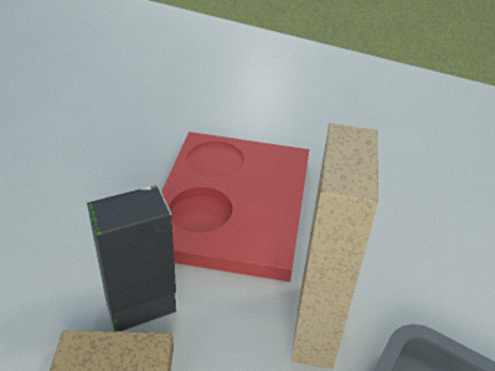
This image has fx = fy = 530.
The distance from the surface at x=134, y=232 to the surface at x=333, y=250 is 11 cm.
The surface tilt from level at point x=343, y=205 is 90°.
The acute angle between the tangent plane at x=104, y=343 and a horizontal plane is 0°.
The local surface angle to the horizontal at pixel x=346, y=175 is 0°.
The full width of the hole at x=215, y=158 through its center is 5 cm.
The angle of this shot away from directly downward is 47°.
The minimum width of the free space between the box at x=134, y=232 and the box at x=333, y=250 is 8 cm.
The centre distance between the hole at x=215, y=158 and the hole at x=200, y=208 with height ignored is 6 cm.
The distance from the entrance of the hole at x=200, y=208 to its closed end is 1 cm.
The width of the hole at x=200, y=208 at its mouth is 5 cm.
